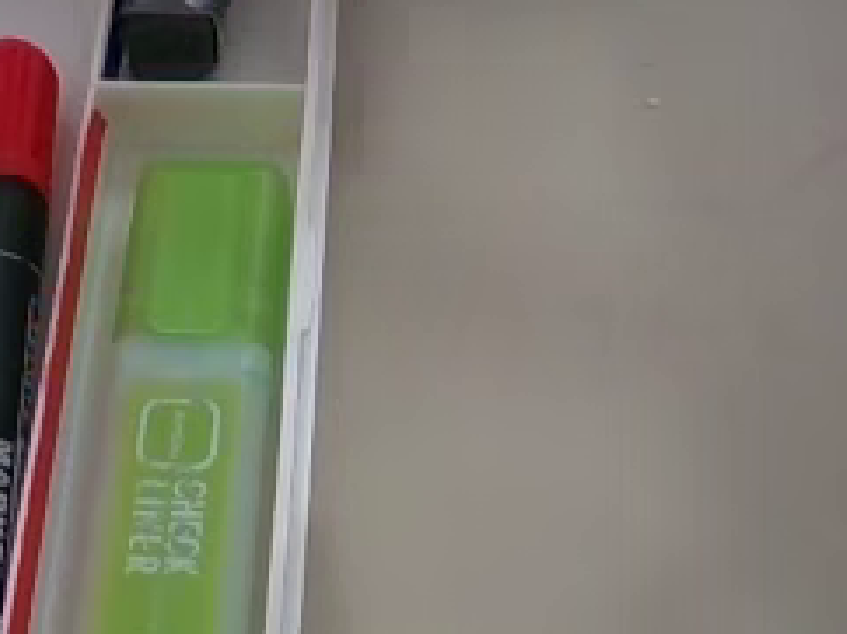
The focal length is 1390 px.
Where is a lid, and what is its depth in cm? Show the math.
Location: (208, 239)
Endpoints: (129, 243), (290, 258)
Size in the image = sqrt((290 - 129)^2 + (258 - 243)^2) = 162 px
True size: about 2.5 cm
Depth = focal length * true size / size in the image = 1390 * 2.5 / 162 = 21.5 cm
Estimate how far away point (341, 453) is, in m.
0.210
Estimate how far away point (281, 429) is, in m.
0.203
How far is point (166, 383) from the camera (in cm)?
20.7
